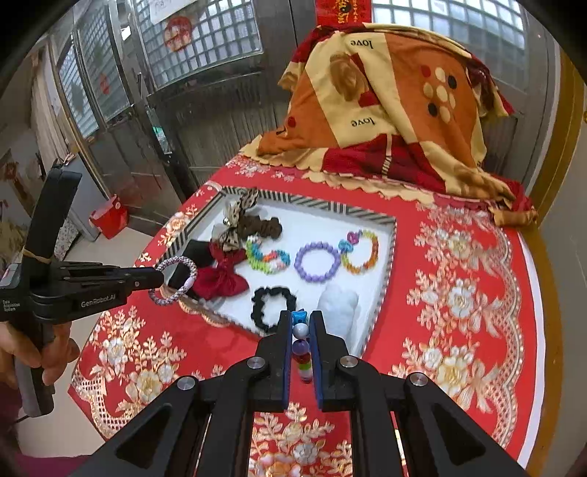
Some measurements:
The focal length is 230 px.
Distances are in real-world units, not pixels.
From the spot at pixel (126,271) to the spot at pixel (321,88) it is 21.7 in.
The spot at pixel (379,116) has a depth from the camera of 17.0 in.
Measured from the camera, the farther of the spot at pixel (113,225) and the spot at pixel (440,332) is the spot at pixel (113,225).
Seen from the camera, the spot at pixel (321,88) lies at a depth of 17.1 in.
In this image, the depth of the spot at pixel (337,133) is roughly 18.7 in.
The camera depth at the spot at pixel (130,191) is 62.5 in.
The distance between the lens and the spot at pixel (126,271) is 6.8 in.
